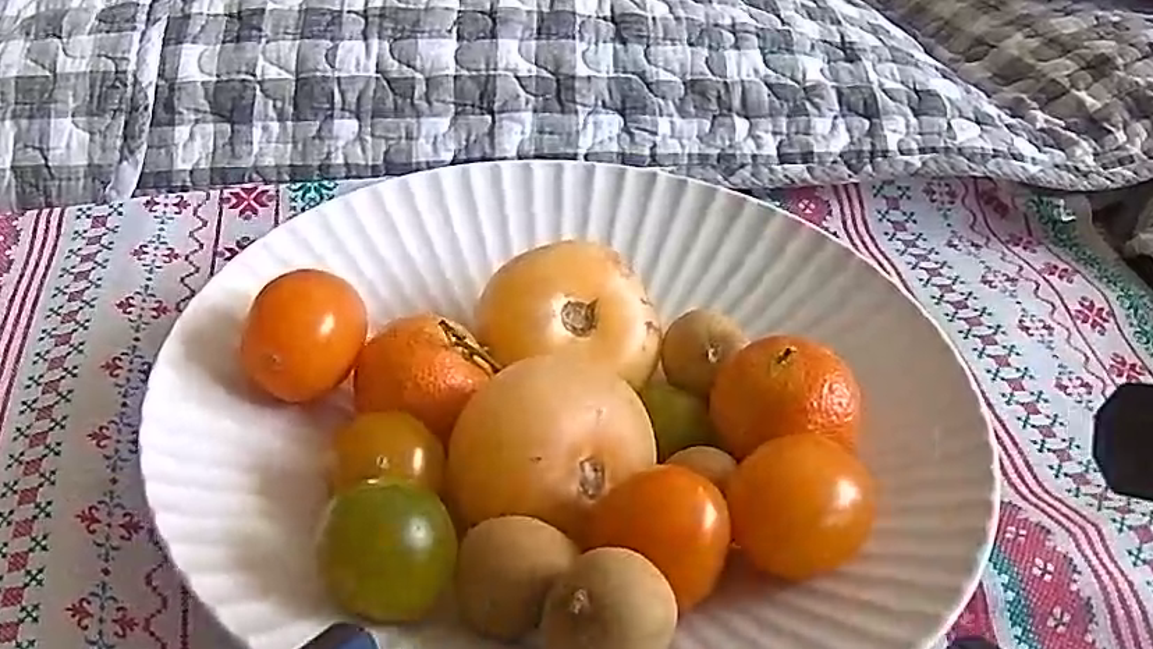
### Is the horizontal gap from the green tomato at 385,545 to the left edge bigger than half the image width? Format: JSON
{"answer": "no"}

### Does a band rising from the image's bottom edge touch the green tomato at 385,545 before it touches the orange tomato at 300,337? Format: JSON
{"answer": "yes"}

